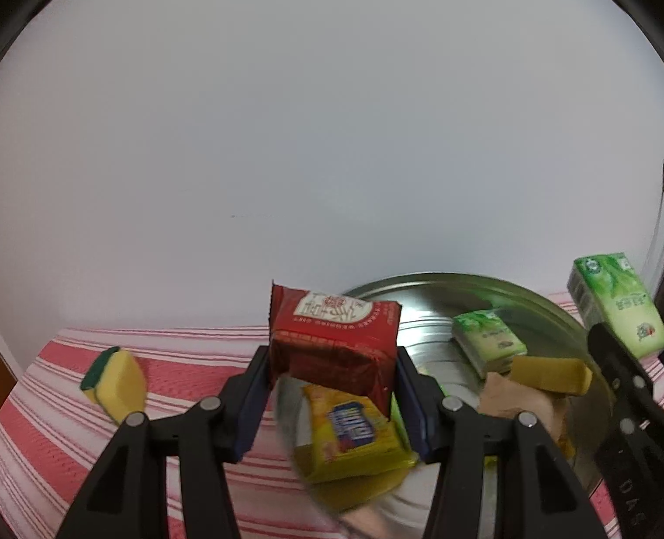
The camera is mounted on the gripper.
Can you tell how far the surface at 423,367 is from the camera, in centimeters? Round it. 24 cm
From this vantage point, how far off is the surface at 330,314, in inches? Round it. 4 in
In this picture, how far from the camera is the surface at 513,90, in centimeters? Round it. 20 cm
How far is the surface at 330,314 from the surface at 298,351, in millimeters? 20 mm
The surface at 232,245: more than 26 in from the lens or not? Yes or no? No
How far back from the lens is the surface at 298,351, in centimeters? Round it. 10 cm
